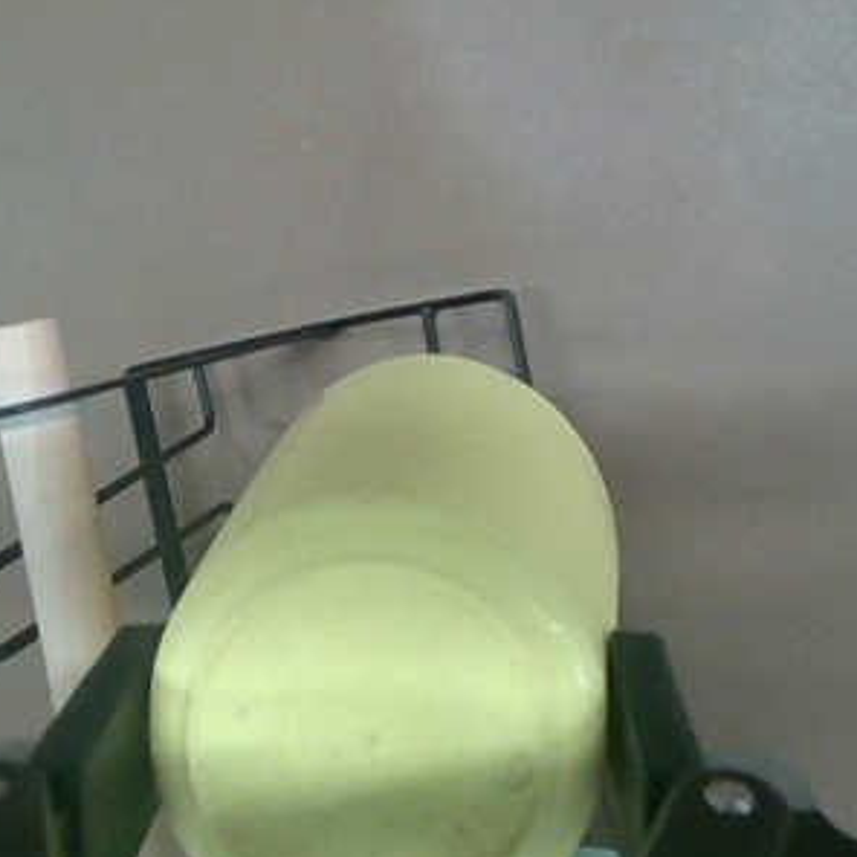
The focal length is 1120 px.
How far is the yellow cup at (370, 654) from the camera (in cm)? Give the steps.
True size ≈ 5.4 cm
Opposite edges: (164, 635), (605, 677)
Size in pixels = √((605 - 164)² + (677 - 635)²) = 443 px
Depth = focal length · true size / size in pixels = 1120 · 5.4 / 443 = 13.7 cm
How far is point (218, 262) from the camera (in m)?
0.367
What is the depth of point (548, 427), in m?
0.204
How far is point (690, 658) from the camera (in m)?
0.346
